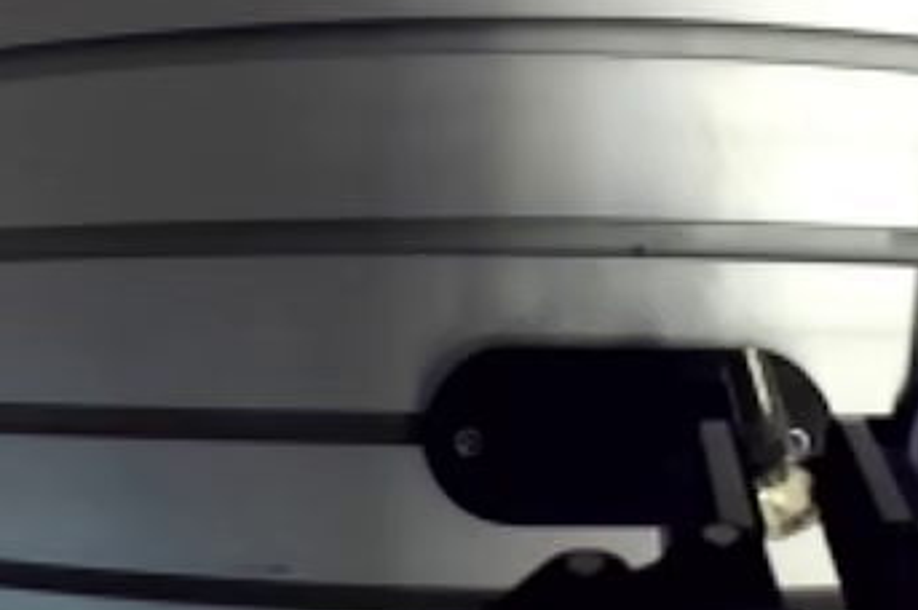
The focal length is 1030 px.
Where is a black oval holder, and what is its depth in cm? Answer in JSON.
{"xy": [571, 426], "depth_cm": 25.4}
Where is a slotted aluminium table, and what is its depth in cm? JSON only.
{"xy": [277, 145], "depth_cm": 24.7}
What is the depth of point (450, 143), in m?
0.249
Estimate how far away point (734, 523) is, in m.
0.141
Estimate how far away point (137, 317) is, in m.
0.256
